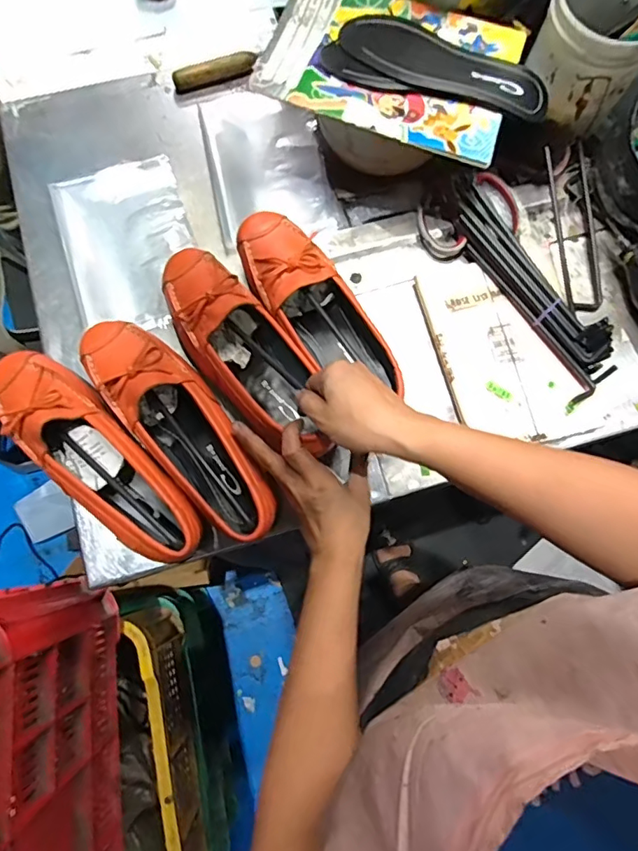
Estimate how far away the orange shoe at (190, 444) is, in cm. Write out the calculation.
Opposite edges: (98, 322), (267, 533)
Real size parallel to the image plane ≈ 25.4 cm
Size in pixels = √((267 − 98)² + (533 − 322)²) = 270 px
Focal length ≈ 500 px
Depth = focal length × real size ÷ size in pixels = 500 × 25.4 ÷ 270 = 47.0 cm
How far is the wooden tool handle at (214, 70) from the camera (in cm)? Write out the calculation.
Opposite edges: (173, 82), (257, 58)
Real size parallel to the image plane ≈ 10.3 cm
Size in pixels = √((257 − 173)² + (82 − 58)²) = 87 px
Depth = focal length × real size ÷ size in pixels = 500 × 10.3 ÷ 87 = 59.2 cm
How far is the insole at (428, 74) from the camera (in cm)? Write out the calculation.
Opposite edges: (340, 28), (545, 110)
Real size parallel to the image plane ≈ 22.6 cm
Size in pixels = √((545 − 340)² + (110 − 28)²) = 221 px
Depth = focal length × real size ÷ size in pixels = 500 × 22.6 ÷ 221 = 51.1 cm
